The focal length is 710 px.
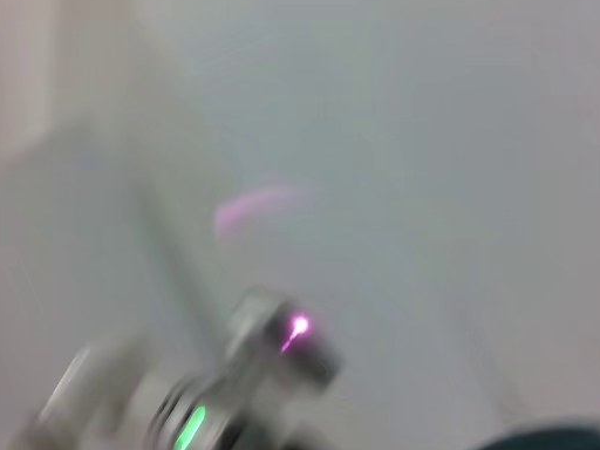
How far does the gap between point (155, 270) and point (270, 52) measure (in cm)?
75.7

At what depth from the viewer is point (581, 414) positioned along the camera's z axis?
2.516ft

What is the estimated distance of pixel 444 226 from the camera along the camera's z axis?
0.810 metres

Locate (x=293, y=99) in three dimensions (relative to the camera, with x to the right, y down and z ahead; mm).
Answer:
(-9, -166, 936)

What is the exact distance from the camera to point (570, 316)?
0.721 m

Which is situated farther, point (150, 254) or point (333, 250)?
point (150, 254)

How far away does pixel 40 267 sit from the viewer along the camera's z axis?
1.549 metres

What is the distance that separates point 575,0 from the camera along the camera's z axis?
0.566 meters

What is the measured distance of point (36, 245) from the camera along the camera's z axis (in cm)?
156.3

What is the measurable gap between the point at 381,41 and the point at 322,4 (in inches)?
3.93

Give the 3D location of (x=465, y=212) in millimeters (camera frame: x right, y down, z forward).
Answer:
(179, -13, 773)

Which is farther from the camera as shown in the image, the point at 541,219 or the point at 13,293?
the point at 13,293

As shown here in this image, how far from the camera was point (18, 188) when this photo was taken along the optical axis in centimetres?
160.1

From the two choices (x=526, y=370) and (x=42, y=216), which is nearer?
(x=526, y=370)

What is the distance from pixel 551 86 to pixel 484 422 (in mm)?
469

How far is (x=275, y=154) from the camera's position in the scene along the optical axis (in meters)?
1.032

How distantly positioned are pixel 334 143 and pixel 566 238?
0.327 meters

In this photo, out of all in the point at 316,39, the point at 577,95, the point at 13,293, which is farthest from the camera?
the point at 13,293

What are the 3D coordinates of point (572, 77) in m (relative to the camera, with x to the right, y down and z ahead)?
(0.226, -0.122, 0.599)

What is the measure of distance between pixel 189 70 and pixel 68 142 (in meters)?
0.612

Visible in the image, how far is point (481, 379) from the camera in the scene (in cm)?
87.6

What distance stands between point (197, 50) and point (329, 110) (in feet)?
1.031

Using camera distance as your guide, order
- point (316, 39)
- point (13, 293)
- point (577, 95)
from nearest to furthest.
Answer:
1. point (577, 95)
2. point (316, 39)
3. point (13, 293)
